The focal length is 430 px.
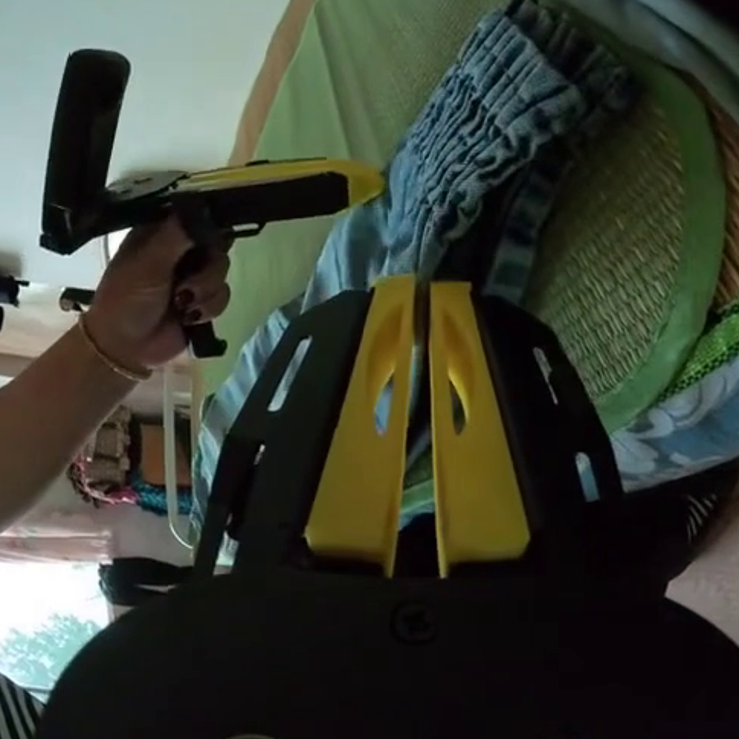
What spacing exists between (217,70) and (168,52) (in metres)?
0.15

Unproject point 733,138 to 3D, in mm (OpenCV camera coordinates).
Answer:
(140, -84, 110)

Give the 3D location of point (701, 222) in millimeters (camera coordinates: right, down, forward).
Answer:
(127, -52, 125)

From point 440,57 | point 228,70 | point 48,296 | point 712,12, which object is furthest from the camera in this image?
point 48,296

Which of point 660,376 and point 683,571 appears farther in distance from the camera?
point 683,571

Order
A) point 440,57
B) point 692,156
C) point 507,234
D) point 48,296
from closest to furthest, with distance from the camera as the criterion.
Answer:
point 692,156 → point 507,234 → point 440,57 → point 48,296

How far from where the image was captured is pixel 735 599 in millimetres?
540

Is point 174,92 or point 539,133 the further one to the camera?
point 174,92

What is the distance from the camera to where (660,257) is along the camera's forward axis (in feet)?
0.47

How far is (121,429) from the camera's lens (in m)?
2.73

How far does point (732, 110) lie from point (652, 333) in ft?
0.31

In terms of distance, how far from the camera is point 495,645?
0.154ft

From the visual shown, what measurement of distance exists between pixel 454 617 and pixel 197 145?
1.42 m

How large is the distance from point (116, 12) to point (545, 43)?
1.17 meters

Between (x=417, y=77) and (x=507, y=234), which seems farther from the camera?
(x=417, y=77)

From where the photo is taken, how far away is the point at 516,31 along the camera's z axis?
161mm

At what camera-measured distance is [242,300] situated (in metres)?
0.79

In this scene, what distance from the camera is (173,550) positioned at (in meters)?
3.32

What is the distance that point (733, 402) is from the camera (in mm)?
136

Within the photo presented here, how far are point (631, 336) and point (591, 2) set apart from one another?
177 mm

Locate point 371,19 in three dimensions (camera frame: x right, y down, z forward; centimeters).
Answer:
(-0.8, -42.0, 40.9)

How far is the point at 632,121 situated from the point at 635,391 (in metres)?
0.12

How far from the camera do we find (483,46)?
0.18 meters
